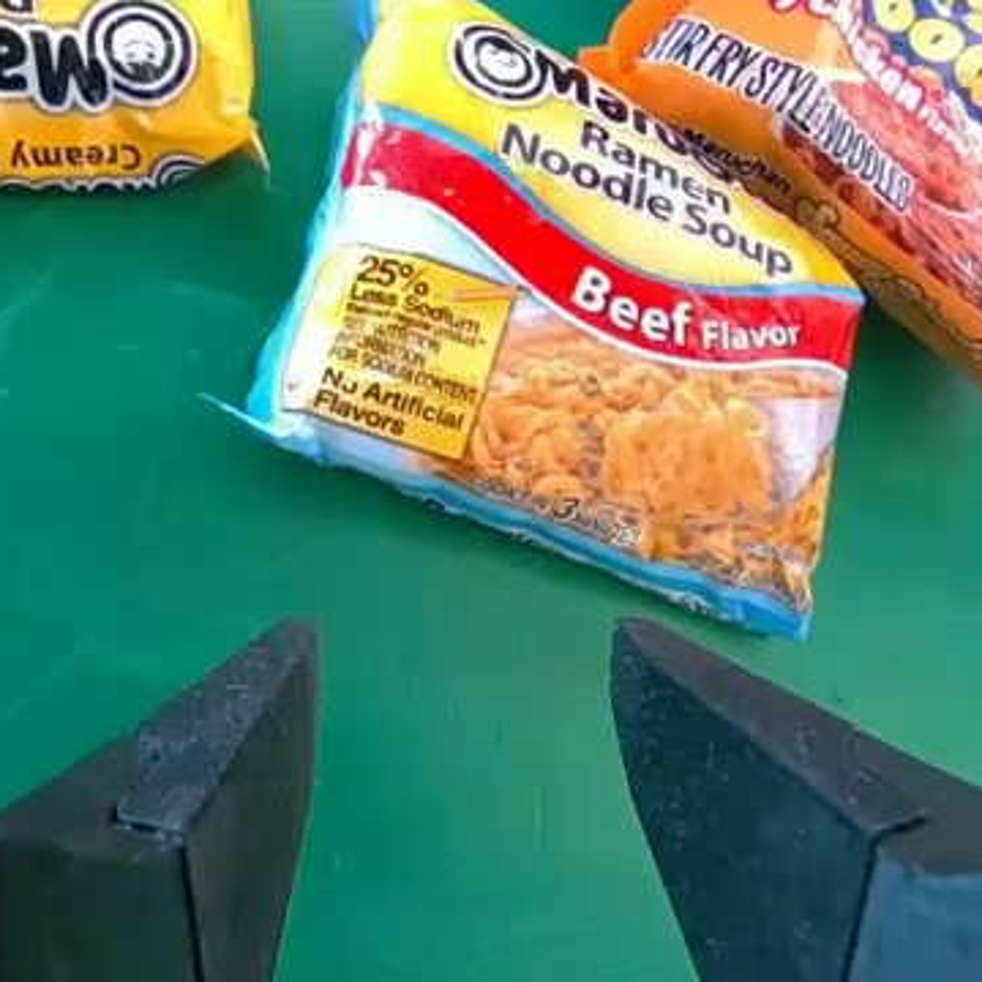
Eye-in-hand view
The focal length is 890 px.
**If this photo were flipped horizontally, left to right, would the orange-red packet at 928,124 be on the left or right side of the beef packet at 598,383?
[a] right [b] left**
[b] left

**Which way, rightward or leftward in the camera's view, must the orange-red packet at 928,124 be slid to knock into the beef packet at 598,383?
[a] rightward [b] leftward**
[b] leftward

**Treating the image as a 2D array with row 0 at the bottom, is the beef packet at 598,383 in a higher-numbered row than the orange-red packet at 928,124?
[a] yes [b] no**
[b] no

